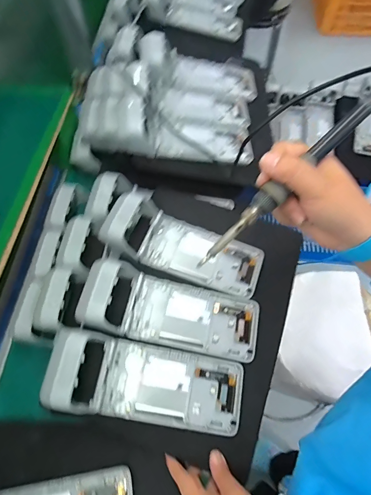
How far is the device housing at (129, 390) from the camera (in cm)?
38.3
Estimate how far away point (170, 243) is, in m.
0.445
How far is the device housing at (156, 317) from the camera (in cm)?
42.2
